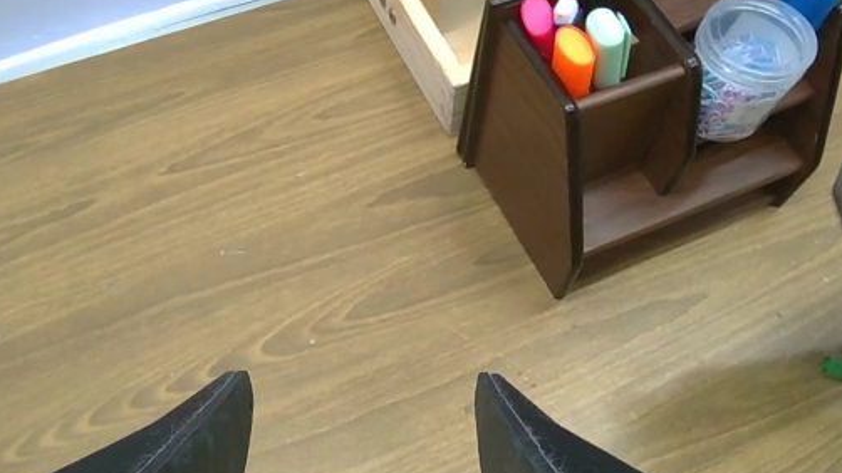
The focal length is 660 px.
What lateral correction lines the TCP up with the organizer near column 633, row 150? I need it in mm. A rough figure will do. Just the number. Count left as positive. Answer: -155
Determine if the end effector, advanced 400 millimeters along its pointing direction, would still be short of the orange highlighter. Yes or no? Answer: No
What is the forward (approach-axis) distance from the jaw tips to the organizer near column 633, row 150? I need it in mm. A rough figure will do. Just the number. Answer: 249
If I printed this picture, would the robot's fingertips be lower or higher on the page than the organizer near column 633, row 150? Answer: Lower
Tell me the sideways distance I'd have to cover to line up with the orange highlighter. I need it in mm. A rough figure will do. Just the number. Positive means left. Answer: -98
